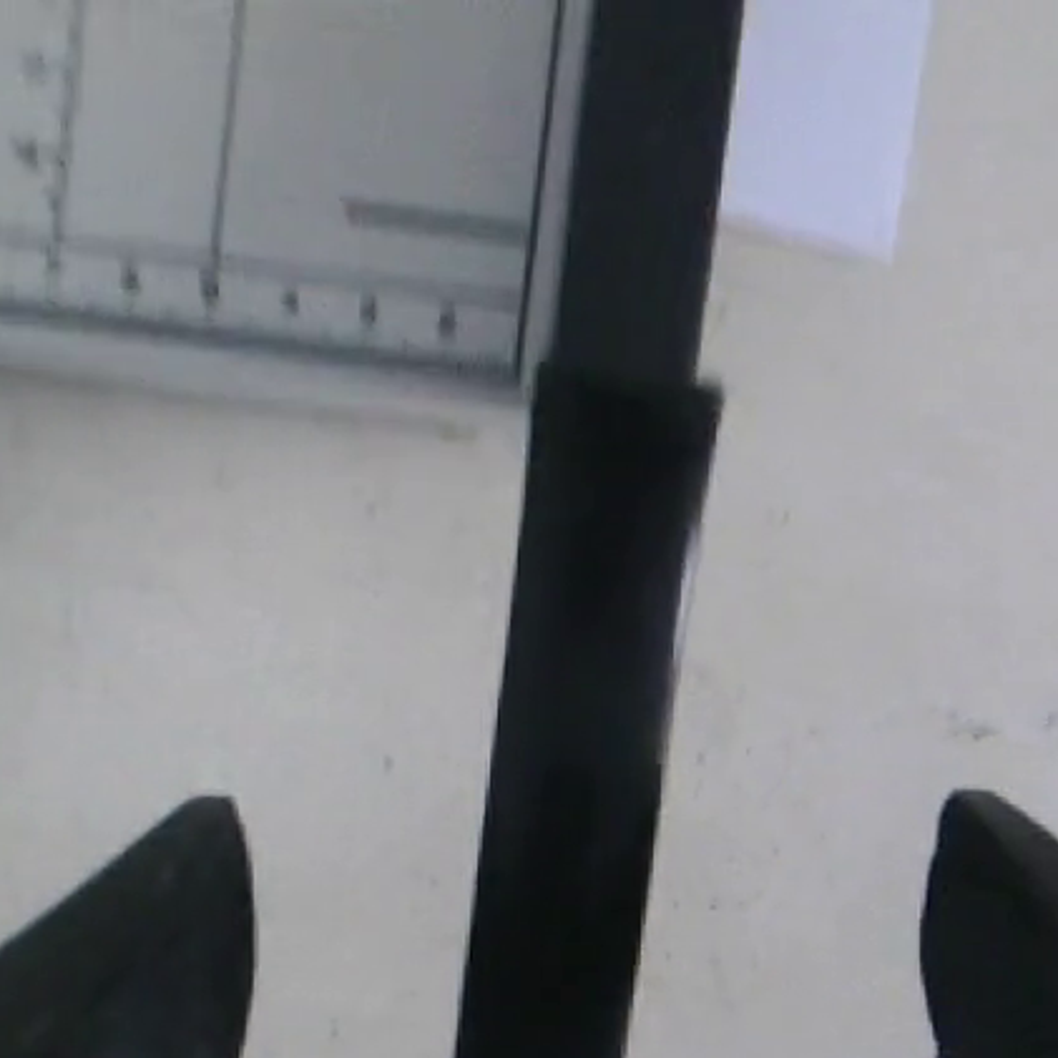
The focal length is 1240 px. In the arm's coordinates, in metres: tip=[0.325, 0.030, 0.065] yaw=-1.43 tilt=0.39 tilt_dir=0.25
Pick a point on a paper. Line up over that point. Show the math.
Paper: at (828, 94)
Where the gripper would land: (604, 766)
Offset right in the picture ≈ 0.032 m
Offset up in the picture ≈ 0.105 m
Picture right, in the arm's axes = (cos(yaw), sin(yaw)) = (cos(-1.43), sin(-1.43)) = (0.140, -0.990)
Picture up, in the arm's axes = (-sin(yaw), cos(yaw)) = (0.990, 0.140)
Move = offset right × picture right + offset up × picture up = 0.032 × (0.140, -0.990) + 0.105 × (0.990, 0.140) = (0.108, -0.017) m
New position = tip + move = (0.325, 0.030) + (0.108, -0.017) = (0.433, 0.013) m
Length of the move = √(0.108² + (-0.017)²) = 0.109 m
Lined up to begin with (within 0.02 m)? 0.109 ≥ 0.02, so no
